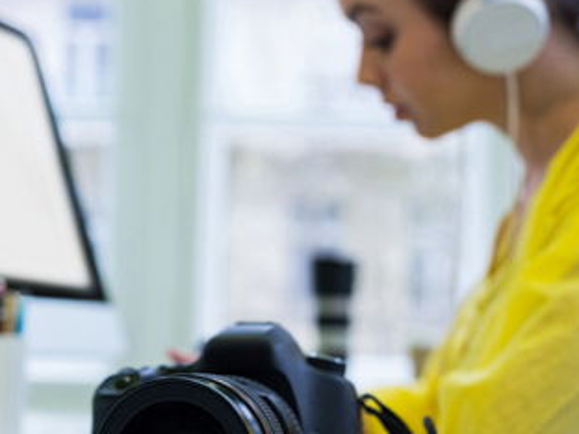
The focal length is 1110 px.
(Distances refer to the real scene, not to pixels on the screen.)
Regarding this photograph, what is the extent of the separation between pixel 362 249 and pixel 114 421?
1.59 m

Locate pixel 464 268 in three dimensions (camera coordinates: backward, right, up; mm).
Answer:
(-2044, 312, -92)

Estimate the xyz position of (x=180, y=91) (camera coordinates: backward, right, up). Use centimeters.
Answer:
(-191, -19, 22)

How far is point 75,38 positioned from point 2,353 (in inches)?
49.7

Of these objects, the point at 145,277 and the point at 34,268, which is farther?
the point at 145,277

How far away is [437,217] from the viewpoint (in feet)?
6.82

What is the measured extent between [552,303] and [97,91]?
132 cm

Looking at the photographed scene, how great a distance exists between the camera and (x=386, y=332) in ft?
6.82

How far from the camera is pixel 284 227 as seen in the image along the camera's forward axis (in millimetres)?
2056

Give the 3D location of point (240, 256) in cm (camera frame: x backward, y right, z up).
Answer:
(-204, -9, -7)

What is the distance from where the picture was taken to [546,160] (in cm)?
124

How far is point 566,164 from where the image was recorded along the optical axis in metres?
0.98

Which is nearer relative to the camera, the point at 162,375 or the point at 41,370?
the point at 162,375

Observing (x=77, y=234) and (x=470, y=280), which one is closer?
(x=77, y=234)

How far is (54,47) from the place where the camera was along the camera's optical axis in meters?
2.04

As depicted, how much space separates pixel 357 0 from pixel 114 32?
0.86 meters

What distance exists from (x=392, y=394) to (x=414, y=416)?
0.05 meters

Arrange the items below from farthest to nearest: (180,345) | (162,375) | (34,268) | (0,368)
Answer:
(180,345) > (34,268) > (0,368) > (162,375)

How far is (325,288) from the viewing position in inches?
59.8

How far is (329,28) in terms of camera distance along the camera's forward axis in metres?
2.10

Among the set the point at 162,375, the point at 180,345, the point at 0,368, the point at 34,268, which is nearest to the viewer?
the point at 162,375

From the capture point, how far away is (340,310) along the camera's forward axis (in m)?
1.52

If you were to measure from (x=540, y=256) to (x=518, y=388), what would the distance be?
0.42ft
